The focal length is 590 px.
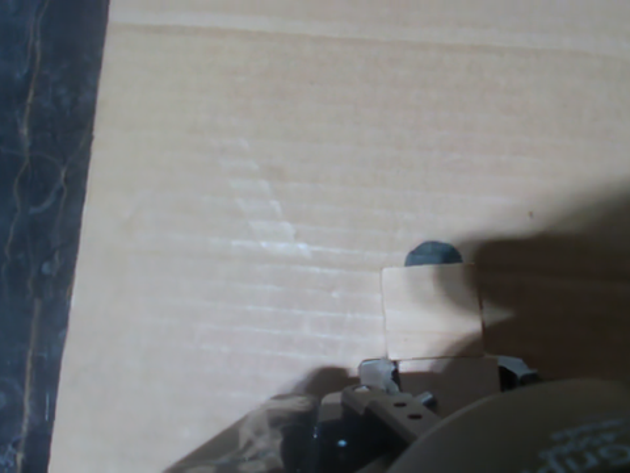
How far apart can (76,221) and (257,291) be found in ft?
0.256

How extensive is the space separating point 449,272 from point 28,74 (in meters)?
0.187

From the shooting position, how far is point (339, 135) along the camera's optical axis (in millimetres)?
230

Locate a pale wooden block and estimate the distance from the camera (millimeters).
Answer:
(446, 375), 202 millimeters

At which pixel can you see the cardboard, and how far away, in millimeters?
(276, 132), 232 millimeters

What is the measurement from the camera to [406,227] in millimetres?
223

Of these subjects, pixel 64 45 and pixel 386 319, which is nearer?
pixel 386 319

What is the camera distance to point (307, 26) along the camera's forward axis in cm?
23.7

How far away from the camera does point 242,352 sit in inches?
8.78

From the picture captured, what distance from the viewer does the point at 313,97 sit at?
0.764ft

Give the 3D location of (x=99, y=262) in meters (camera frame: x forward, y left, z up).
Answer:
(0.233, 0.083, -0.010)

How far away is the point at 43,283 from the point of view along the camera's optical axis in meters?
0.238

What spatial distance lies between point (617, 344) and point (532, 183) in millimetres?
66

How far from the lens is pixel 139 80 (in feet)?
0.789

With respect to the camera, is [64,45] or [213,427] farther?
[64,45]

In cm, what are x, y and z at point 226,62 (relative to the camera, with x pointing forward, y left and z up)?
(23.8, 3.5, 6.9)

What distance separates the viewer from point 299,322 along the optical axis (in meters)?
0.222

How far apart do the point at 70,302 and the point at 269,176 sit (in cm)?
9.1
